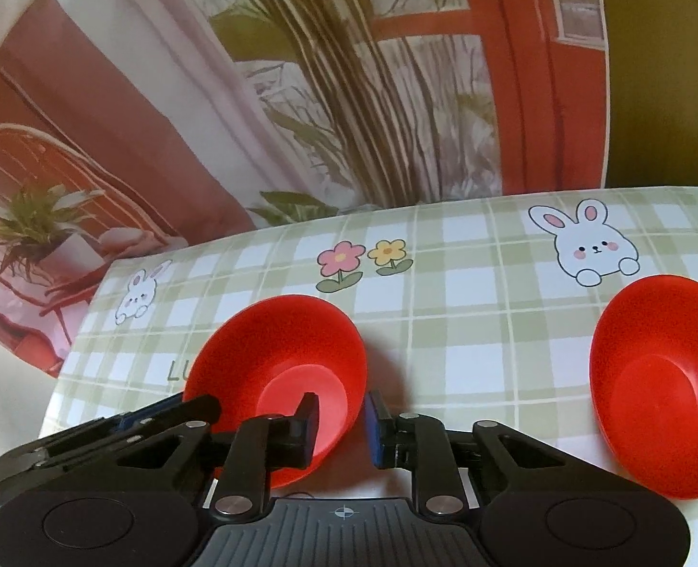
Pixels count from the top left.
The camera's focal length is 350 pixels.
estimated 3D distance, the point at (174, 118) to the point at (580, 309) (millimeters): 378
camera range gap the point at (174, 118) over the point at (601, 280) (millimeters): 84
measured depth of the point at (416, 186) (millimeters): 358
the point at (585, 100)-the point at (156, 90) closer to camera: point at (585, 100)
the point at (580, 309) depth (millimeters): 204
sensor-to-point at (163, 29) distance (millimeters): 211
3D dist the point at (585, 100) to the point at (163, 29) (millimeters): 353
